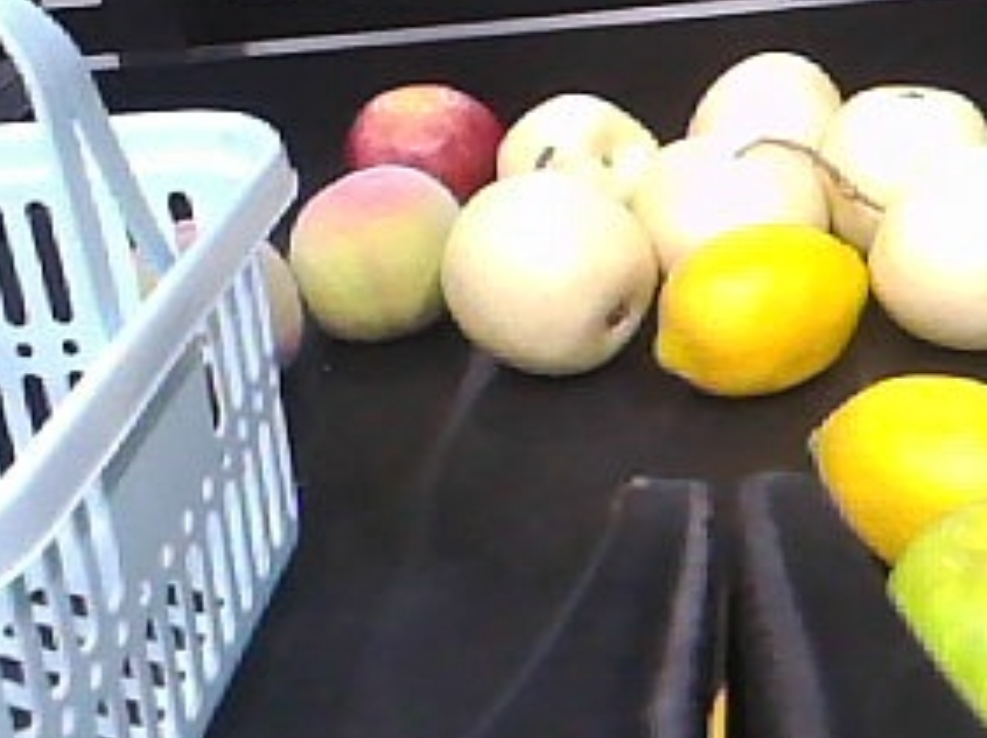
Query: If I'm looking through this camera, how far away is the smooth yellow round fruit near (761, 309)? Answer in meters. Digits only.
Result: 0.652
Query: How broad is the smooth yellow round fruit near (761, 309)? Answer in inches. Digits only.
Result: 3.2
